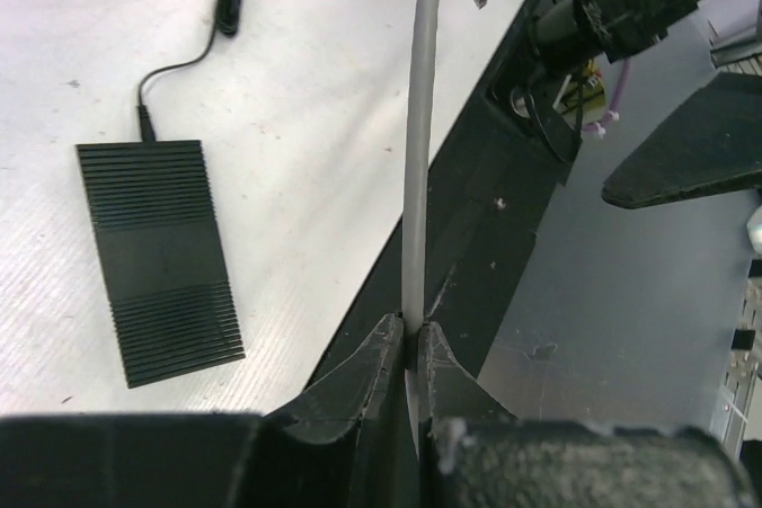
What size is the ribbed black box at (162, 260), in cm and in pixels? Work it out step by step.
Real size ≈ 13.6 cm
Endpoints: (138, 143), (186, 371)
Size in the image = sqrt((186 - 138)^2 + (371 - 143)^2) = 233 px
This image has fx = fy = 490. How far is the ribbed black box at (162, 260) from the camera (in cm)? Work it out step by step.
Distance = focal length * real size / size in the image = 490 * 13.6 / 233 = 28.6 cm
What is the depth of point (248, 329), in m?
0.333
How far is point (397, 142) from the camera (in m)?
0.405
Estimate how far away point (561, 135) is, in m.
0.504
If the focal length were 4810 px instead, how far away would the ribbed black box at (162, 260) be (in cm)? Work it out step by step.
Distance = focal length * real size / size in the image = 4810 * 13.6 / 233 = 280.8 cm
